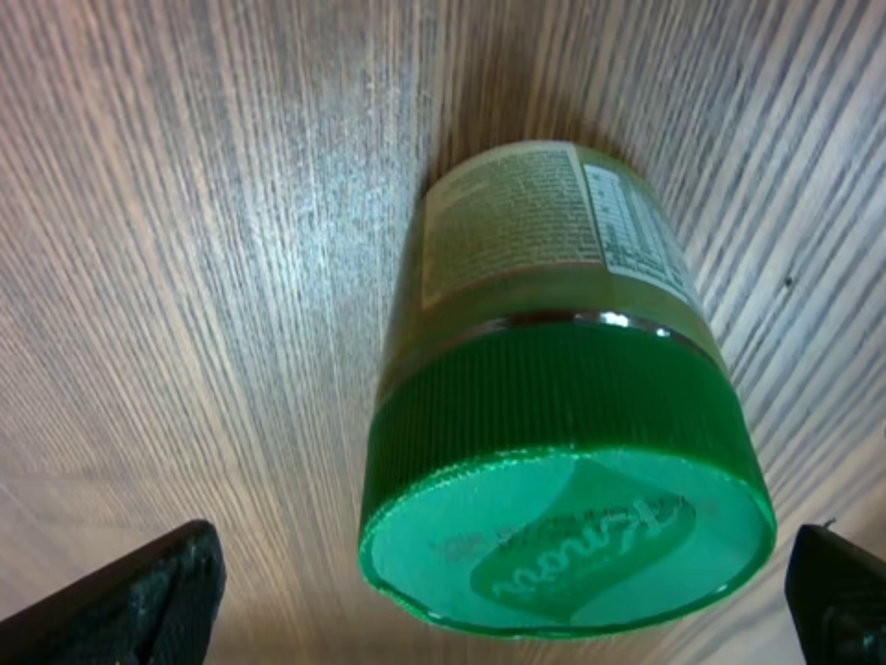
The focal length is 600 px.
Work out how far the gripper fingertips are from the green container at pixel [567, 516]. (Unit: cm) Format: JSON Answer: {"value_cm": 1.6}
